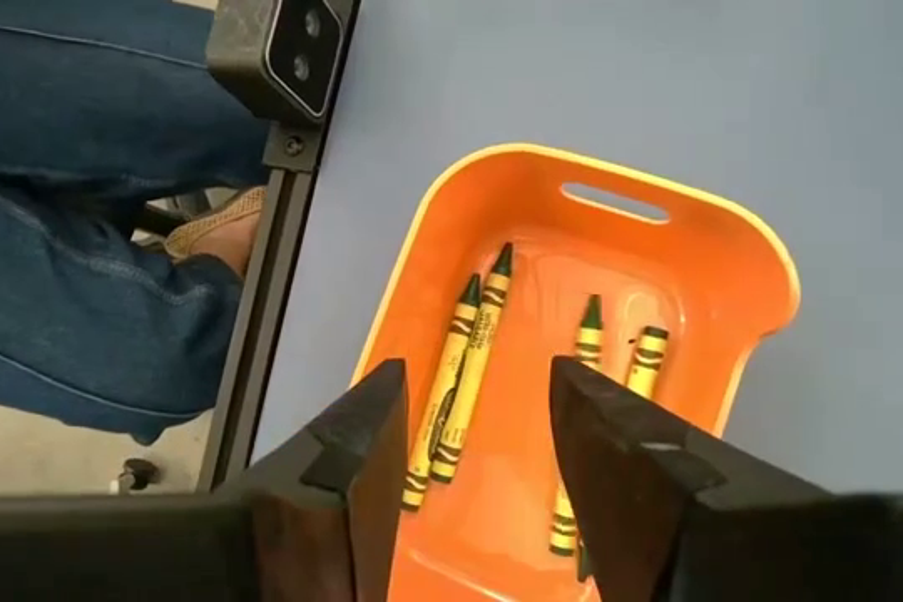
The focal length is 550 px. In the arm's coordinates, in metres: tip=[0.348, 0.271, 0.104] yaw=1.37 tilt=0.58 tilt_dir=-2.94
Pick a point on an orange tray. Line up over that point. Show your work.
Orange tray: pixel (763, 268)
Where the gripper would land: (521, 392)
Gap right in the picture ≈ 0.069 m
Gap up in the picture ≈ 0.032 m
Picture right, in the arm's axes = (cos(yaw), sin(yaw)) = (cos(1.37), sin(1.37)) = (0.199, 0.980)
Picture up, in the arm's axes = (-sin(yaw), cos(yaw)) = (-0.980, 0.199)
Move = gap right × picture right + gap up × picture up = 0.069 × (0.199, 0.980) + 0.032 × (-0.980, 0.199) = (-0.018, 0.074) m
Goal = tip + move = (0.348, 0.271) + (-0.018, 0.074) = (0.330, 0.345) m
Distance to move = √((-0.018)² + 0.074²) = 0.076 m
Already lined up (within 0.02 m)? 0.076 ≥ 0.02, so no
